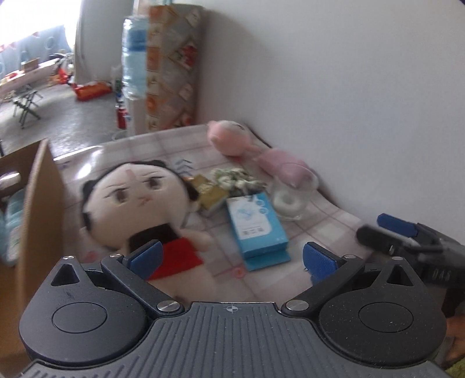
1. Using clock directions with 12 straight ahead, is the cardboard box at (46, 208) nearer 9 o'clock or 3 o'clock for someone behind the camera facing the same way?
9 o'clock
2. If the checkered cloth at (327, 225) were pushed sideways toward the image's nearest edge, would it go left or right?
Right
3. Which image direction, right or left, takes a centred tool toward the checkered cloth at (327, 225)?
Right
